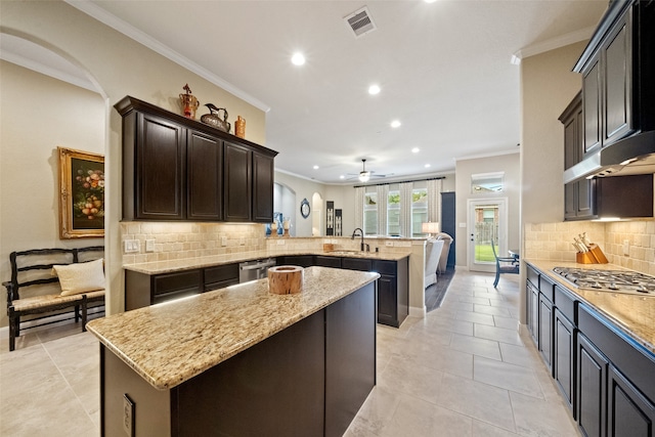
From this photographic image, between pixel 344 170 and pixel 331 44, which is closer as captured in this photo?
pixel 331 44

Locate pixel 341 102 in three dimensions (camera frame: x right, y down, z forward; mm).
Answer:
(212, -1778, 3916)

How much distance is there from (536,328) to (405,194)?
725cm

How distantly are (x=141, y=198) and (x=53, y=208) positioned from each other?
1921 millimetres

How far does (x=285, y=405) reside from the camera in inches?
43.0

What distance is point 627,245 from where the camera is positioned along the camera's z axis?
219cm

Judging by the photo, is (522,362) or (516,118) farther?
(516,118)

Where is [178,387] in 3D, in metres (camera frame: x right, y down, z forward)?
(-0.42, 0.47, 0.71)

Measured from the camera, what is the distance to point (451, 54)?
2791 mm

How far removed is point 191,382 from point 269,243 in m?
3.41

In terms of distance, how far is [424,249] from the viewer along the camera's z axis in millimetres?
3582

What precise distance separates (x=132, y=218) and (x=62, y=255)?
6.25 ft

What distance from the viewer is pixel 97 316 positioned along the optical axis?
135 inches

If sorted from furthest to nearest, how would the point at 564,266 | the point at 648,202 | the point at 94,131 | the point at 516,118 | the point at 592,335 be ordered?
the point at 516,118, the point at 94,131, the point at 564,266, the point at 648,202, the point at 592,335

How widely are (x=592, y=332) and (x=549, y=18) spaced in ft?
8.78

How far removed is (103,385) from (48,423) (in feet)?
4.60

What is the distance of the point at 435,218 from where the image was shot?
857 cm

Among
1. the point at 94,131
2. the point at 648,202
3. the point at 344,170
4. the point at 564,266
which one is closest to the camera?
the point at 648,202

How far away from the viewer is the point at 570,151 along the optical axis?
243 cm

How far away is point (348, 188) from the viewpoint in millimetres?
10859

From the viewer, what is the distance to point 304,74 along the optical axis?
3170 mm

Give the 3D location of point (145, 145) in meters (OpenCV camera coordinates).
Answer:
(-1.72, -0.69, 2.41)

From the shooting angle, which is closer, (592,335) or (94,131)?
(592,335)
